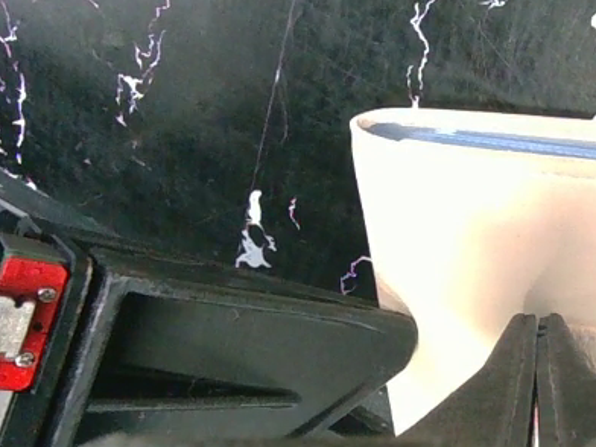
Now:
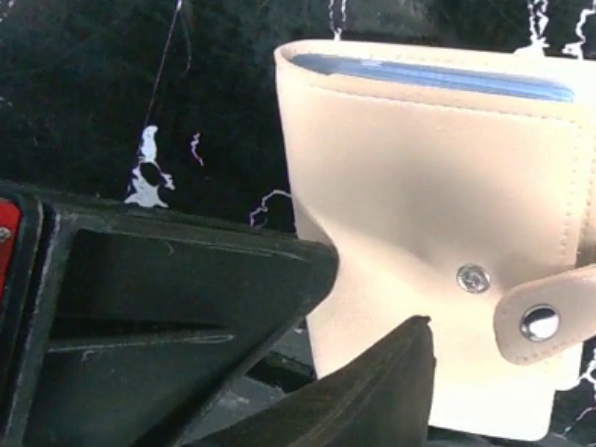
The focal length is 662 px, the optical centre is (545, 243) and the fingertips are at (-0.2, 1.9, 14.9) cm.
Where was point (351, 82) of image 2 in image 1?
[424, 150]
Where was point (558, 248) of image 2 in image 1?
out of view
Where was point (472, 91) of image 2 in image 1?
[545, 156]
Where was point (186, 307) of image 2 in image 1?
[245, 373]
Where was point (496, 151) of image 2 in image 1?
[572, 218]
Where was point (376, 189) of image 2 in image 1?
[452, 257]
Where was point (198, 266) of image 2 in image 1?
[257, 332]
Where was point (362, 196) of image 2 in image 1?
[438, 265]
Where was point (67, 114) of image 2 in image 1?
[192, 179]
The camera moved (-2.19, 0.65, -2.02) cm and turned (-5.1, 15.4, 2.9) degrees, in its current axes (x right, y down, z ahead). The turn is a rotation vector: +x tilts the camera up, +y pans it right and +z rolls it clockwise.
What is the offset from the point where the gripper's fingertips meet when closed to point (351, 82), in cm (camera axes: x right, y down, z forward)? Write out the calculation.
In image 1: (424, 150)
Lens distortion: small
Corrected for the turn = (424, 150) rotated by (5.1, -15.4, -2.9) degrees = (215, 89)
Parallax in x = 215 - 351 = -136 px
Pixels from centre = 215 - 545 = -330 px
Depth = (focal length * move right - pixels from centre * move ahead) / parallax = (662 * (-2.19) - (-330) * (-2.02)) / (-136) = (-1449.78 - 666.6) / (-136) = -2116.38 / (-136) = 15.6 cm
Right of the camera = (x - centre x) * depth / focal length = (351 - 545) * 15.6 / 662 = -4.6 cm
Down from the camera = (y - centre y) * depth / focal length = (82 - 243) * 15.6 / 662 = -3.8 cm
Offset = (right, down, depth) - fingertips = (-4.6, -3.8, 15.6) - (-0.2, 1.9, 14.9) = (-4.4, -5.7, 0.7) cm
Is that point where the fingertips would close? no
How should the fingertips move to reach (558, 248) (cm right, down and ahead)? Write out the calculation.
In image 1: out of view, so can't triangulate
Depth ≈ 16.2 cm
Right of the camera = (x - centre x) * depth / focal length = (558 - 545) * 16.2 / 662 = 0.3 cm
Down from the camera = (y - centre y) * depth / focal length = (248 - 243) * 16.2 / 662 = 0.1 cm
Offset = (right, down, depth) - fingertips = (0.3, 0.1, 16.2) - (-0.2, 1.9, 14.9) = (0.5, -1.8, 1.3) cm
Is that point where the fingertips would close? no
